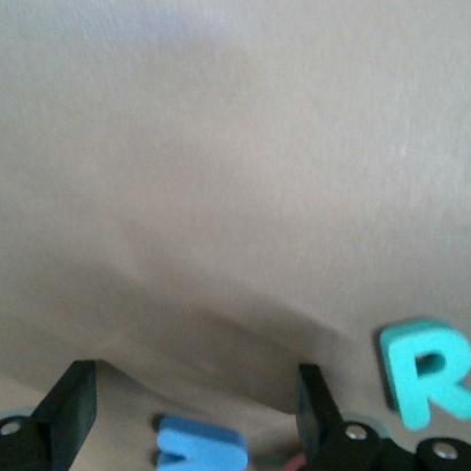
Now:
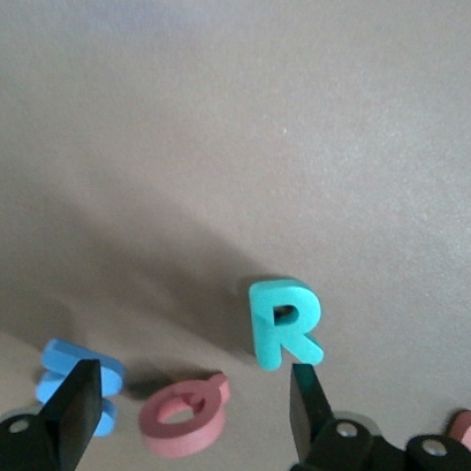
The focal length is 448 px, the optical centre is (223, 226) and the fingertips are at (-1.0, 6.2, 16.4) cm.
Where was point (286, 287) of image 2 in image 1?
[427, 332]
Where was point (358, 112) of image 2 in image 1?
out of view
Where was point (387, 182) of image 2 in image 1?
out of view
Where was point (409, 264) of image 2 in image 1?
out of view
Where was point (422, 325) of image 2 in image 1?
out of view
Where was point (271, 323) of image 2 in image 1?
[413, 374]
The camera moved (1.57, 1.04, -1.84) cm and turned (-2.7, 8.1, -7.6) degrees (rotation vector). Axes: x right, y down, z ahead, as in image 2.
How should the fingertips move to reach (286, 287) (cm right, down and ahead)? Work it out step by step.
Match in image 1: (427, 332)
Lens distortion: small
Corrected for the turn = (427, 332) rotated by (2.7, -8.1, 7.6) degrees = (340, 326)
Shift in x = 340 - 286 = 54 px
Pixels from centre = 340 - 223 = 117 px
Depth = (focal length * move right - pixels from centre * move ahead) / shift = (448 * 1.57 - 117 * (-1.84)) / 54 = (703.36 - (-215.28)) / 54 = 918.64 / 54 = 17.0 cm
Right of the camera = (x - centre x) * depth / focal length = (286 - 223) * 17.0 / 448 = 2.4 cm
Down from the camera = (y - centre y) * depth / focal length = (287 - 226) * 17.0 / 448 = 2.3 cm
Offset = (right, down, depth) - fingertips = (2.4, 2.3, 17.0) - (-1.0, 6.2, 16.4) = (3.4, -3.9, 0.6) cm
Between the fingers? no
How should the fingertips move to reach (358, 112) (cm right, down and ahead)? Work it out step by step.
Match in image 1: out of view, so can't triangulate
Depth by eye ≈ 15.4 cm
Right of the camera = (x - centre x) * depth / focal length = (358 - 223) * 15.4 / 448 = 4.6 cm
Down from the camera = (y - centre y) * depth / focal length = (112 - 226) * 15.4 / 448 = -3.9 cm
Offset = (right, down, depth) - fingertips = (4.6, -3.9, 15.4) - (-1.0, 6.2, 16.4) = (5.6, -10.1, -1.0) cm
Between the fingers? no
